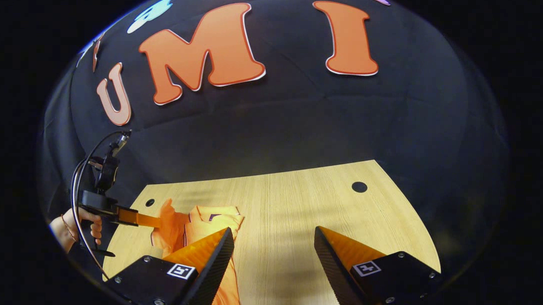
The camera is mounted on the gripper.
Quick one: depth of the shirt at (213, 220)? I need it in centimeters. No need to be exact.
~39 centimeters
If I'm looking through this camera, how far away is the spot at (365, 148)? I need it in centimeters. No need to be exact.
~49 centimeters
Quick one: depth of the spot at (312, 198)? I need it in centimeters. No need to be exact.
~43 centimeters
